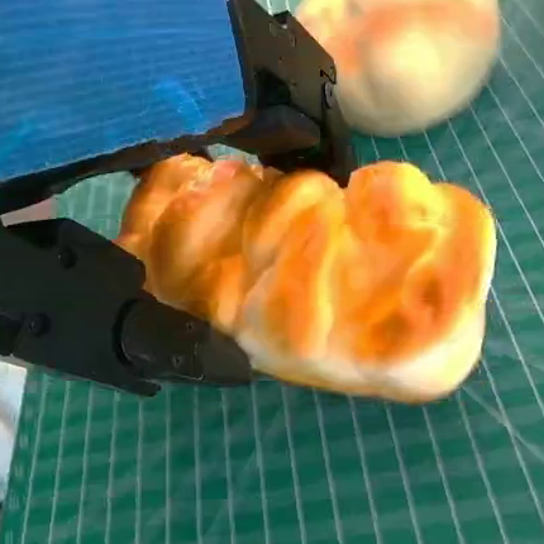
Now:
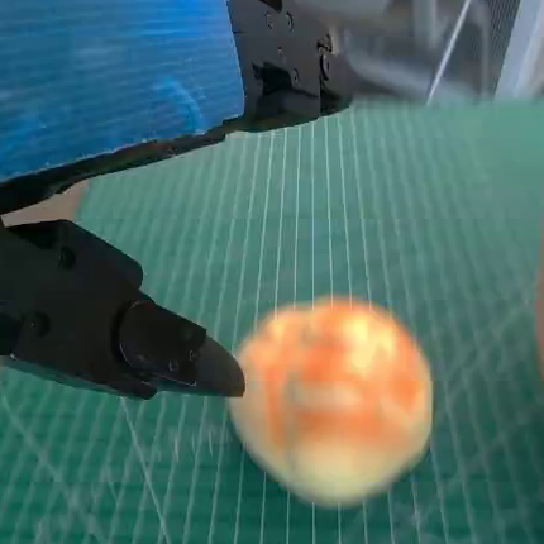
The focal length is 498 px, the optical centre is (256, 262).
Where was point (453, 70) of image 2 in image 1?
out of view
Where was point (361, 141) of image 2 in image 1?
out of view
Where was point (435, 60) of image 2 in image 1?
out of view
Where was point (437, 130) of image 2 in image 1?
out of view
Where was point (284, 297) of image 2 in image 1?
hidden
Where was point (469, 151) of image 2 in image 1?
out of view
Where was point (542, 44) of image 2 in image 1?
out of view
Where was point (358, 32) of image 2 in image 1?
out of view
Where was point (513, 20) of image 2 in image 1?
out of view
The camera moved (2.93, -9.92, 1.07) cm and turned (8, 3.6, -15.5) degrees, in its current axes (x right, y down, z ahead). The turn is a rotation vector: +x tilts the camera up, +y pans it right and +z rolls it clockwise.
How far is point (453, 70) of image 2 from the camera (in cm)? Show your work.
Match in image 1: out of view, so can't triangulate
Estimated depth ~ 133.7 cm
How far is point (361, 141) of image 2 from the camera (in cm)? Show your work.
Match in image 1: out of view, so can't triangulate
Estimated depth ~ 35.4 cm
